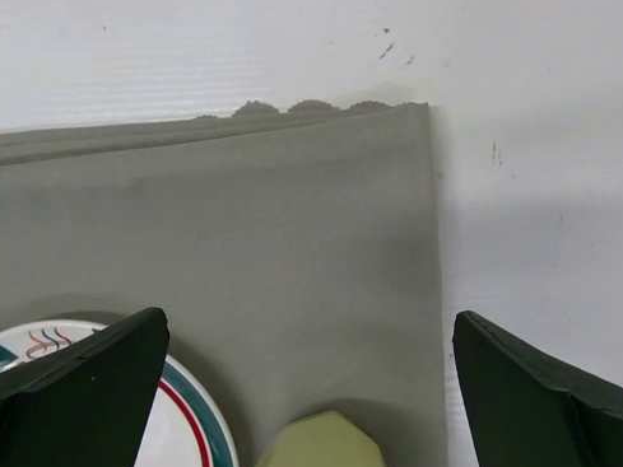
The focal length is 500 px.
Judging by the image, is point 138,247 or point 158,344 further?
point 138,247

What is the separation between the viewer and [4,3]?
0.30 m

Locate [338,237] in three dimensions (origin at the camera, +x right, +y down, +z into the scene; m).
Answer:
(0.016, 0.002, 0.291)

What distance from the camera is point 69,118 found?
30.7 cm

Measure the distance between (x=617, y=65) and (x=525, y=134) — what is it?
62 millimetres

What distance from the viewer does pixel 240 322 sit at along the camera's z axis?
0.30 m

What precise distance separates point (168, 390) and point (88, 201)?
122 millimetres

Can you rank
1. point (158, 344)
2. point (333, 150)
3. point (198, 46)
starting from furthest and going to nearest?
point (198, 46)
point (333, 150)
point (158, 344)

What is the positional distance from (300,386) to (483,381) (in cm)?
20.2

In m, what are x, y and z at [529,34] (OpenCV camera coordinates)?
(0.123, -0.112, 0.281)

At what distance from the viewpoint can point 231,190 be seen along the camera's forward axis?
0.953 ft

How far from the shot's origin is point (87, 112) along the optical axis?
1.004 feet

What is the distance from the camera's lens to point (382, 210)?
0.924 feet

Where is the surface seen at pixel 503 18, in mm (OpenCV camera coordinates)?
(108, -121, 282)

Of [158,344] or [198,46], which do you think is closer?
[158,344]

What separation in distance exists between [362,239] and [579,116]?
14.3 centimetres

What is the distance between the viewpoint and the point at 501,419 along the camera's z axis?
103mm

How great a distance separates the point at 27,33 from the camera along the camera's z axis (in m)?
0.30

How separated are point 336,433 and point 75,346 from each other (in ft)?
0.62

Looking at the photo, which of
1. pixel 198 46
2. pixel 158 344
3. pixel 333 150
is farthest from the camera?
pixel 198 46

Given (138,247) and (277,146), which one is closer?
(277,146)

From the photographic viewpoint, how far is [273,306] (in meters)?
0.30

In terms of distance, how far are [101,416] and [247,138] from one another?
19.6cm
